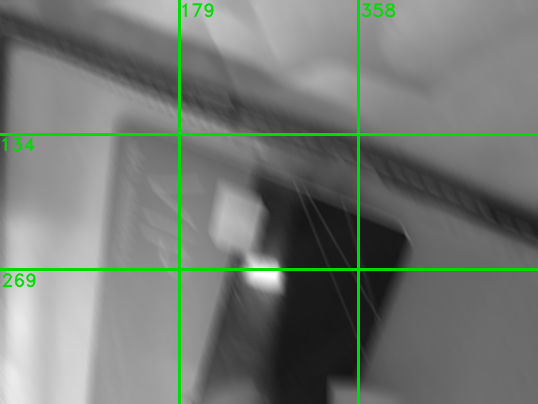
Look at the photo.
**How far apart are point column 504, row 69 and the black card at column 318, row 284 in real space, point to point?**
0.043 meters

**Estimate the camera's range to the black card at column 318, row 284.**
0.087 meters

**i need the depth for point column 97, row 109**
0.098 meters

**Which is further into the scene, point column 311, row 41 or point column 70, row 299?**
point column 70, row 299

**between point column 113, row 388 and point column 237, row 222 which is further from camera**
point column 113, row 388

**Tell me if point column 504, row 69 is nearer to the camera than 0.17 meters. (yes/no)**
yes

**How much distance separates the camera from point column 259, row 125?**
0.087 meters

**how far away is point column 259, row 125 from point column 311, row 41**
0.016 meters

